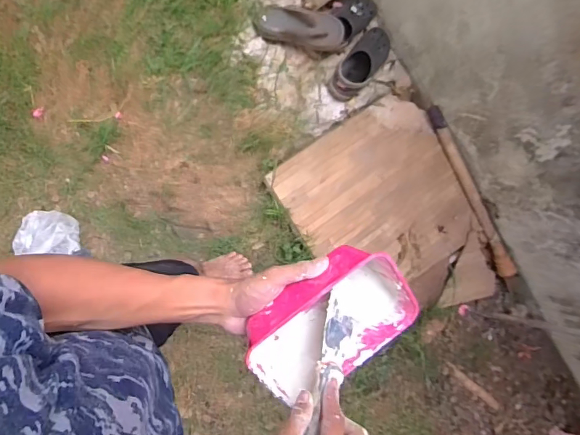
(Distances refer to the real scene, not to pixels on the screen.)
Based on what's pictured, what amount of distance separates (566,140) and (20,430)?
1281 mm

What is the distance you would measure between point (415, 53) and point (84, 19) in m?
1.012

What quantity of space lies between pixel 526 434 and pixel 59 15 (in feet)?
6.387

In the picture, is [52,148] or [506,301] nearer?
[52,148]

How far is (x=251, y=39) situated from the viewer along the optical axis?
1.374m

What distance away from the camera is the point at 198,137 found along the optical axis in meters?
1.317

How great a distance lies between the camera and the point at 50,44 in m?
1.203

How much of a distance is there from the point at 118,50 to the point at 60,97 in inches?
8.71

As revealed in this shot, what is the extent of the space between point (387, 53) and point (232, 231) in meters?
0.753

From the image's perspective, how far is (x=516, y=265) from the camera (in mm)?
1532

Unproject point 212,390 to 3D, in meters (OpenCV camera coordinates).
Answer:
(-0.236, 0.526, 1.319)

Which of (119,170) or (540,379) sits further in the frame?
(540,379)

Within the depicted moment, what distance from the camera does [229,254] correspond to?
130.1 centimetres

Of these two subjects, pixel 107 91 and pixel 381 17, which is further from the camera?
pixel 381 17

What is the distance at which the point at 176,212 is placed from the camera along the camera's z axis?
4.264ft

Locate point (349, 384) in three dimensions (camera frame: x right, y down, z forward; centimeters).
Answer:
(18.0, 52.1, 142.1)

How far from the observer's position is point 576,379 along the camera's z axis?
1.562 metres

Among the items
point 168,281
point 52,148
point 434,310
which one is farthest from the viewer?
point 434,310

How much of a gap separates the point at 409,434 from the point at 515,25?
3.860 ft

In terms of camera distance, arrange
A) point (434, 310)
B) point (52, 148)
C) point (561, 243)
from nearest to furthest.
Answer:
point (52, 148) < point (561, 243) < point (434, 310)

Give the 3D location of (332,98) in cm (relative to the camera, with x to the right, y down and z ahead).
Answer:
(12.8, -37.8, 144.2)

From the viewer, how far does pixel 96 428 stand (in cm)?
22.4

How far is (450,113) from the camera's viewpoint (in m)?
1.446
